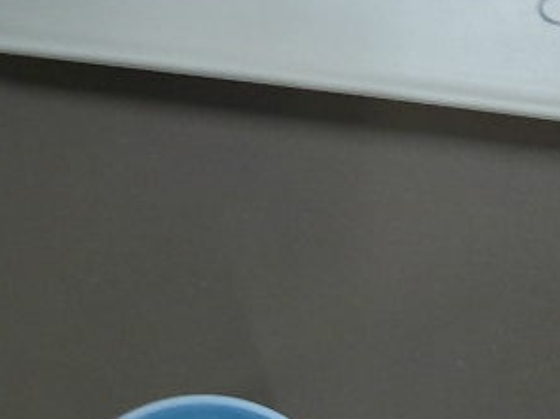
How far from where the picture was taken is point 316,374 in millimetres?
282

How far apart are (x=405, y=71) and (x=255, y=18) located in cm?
5.3

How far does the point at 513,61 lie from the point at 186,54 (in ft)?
0.36

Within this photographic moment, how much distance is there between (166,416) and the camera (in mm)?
228

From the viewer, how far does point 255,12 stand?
0.30m

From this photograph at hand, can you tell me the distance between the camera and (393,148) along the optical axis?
29.3 cm

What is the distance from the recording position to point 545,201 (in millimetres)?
292

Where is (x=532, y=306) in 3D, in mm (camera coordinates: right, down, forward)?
(79, 30, 287)

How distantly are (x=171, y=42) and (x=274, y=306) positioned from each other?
0.10 m

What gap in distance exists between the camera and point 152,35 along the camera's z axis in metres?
0.29

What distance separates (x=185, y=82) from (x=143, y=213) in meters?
0.05

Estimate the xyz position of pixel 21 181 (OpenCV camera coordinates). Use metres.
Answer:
(-0.086, -0.009, 0.287)

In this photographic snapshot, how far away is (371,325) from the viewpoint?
285 millimetres

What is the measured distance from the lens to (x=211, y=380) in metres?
0.28

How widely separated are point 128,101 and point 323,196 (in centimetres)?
7.3

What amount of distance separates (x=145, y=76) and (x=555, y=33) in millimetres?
138

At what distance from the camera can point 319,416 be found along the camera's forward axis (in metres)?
0.28

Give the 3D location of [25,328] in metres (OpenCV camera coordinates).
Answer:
(-0.082, 0.039, 0.280)
